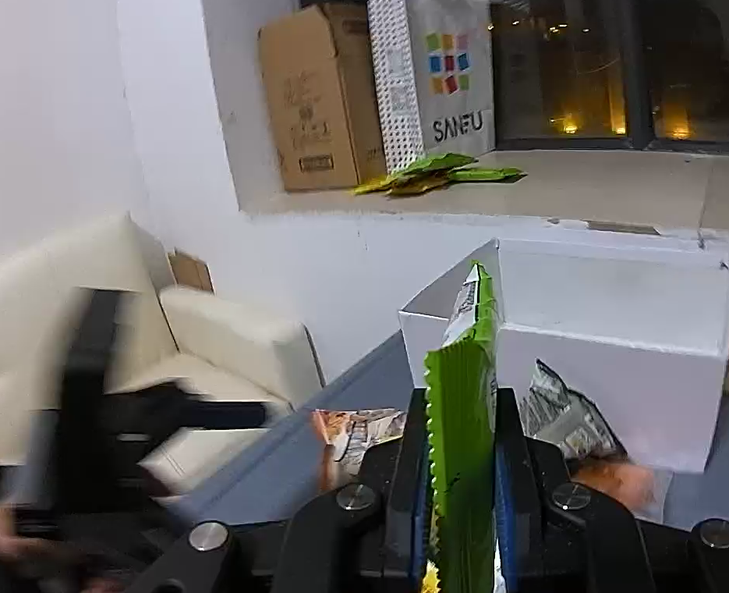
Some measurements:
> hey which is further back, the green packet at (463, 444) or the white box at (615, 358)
the white box
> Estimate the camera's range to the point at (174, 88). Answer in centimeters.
~105.2 cm
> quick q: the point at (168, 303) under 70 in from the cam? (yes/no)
yes
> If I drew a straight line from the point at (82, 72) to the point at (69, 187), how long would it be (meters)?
~0.349 m
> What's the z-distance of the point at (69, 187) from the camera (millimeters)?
~1241 mm
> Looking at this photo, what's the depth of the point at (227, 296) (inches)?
~49.6 in
